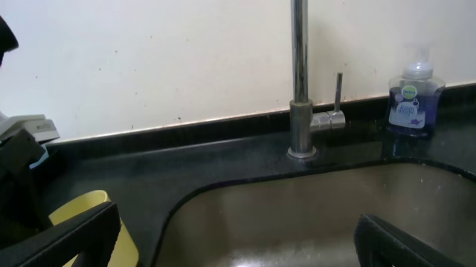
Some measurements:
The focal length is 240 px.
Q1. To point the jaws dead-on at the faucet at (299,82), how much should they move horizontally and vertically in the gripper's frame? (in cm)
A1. 9.1 to the right, 3.0 down

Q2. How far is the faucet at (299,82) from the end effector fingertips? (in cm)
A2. 32.0

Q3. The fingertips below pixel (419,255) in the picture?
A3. no

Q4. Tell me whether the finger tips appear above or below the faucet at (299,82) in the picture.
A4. below

